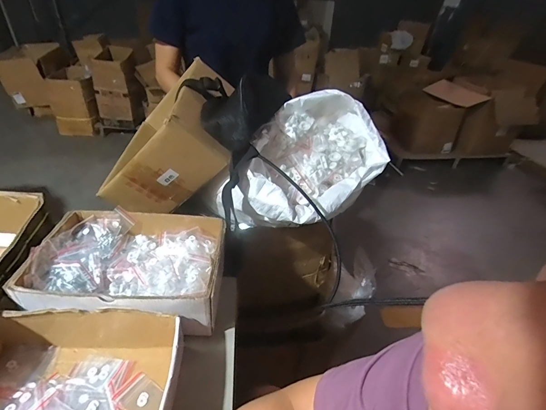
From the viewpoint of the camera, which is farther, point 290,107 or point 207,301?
point 290,107

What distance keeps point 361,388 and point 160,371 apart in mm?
257

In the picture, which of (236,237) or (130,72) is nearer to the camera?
(236,237)

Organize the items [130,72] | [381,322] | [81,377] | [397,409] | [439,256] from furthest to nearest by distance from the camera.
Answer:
1. [130,72]
2. [439,256]
3. [381,322]
4. [81,377]
5. [397,409]

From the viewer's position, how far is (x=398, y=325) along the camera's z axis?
1.406 m

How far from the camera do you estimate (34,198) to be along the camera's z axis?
0.501 meters

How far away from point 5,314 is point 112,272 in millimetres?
125

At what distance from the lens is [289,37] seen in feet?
3.114

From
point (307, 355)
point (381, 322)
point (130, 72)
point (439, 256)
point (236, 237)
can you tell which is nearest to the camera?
point (236, 237)

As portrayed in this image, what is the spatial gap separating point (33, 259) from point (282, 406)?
37.4 cm

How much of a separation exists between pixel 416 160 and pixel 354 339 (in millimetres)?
1953

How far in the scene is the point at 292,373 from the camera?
0.839 metres

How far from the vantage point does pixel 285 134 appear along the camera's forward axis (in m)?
0.588

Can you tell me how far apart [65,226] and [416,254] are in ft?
5.957

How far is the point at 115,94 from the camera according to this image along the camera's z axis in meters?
2.477

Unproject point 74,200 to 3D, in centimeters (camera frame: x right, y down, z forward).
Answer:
(-119.9, -2.9, 188.0)

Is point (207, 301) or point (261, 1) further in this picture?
point (261, 1)

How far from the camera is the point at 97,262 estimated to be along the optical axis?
18.30 inches

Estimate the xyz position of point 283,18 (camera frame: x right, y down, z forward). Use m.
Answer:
(0.032, -0.555, 0.924)

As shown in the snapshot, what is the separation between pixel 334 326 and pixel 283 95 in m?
0.824

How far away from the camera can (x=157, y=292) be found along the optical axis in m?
0.443

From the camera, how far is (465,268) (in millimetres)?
1854

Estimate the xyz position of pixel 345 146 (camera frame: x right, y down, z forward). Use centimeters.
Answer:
(14.2, -11.6, 61.2)
